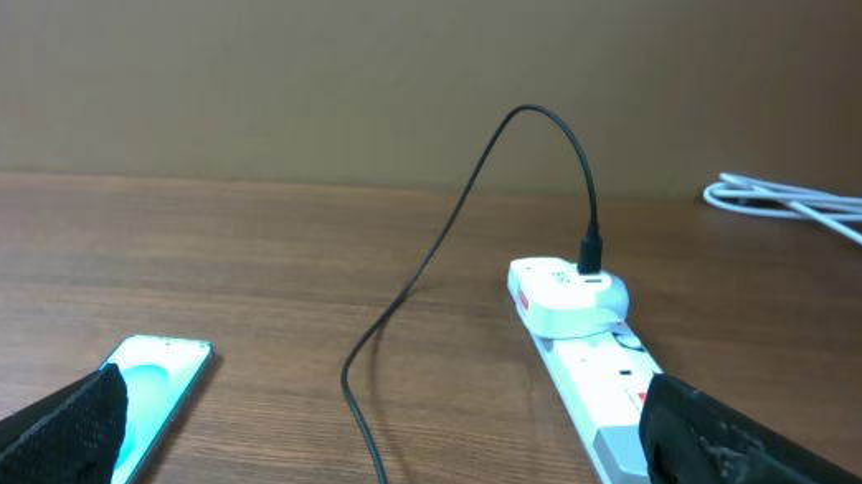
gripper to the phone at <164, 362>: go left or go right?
The side of the gripper that the phone at <164, 362> is on is the left.
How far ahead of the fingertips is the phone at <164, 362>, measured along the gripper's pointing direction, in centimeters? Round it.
In the gripper's forward direction, the gap from the tips to the phone at <164, 362> measures 21 centimeters.
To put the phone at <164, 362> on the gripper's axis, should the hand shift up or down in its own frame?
For pointing at the phone at <164, 362>, the required vertical shift in the gripper's own frame is down.
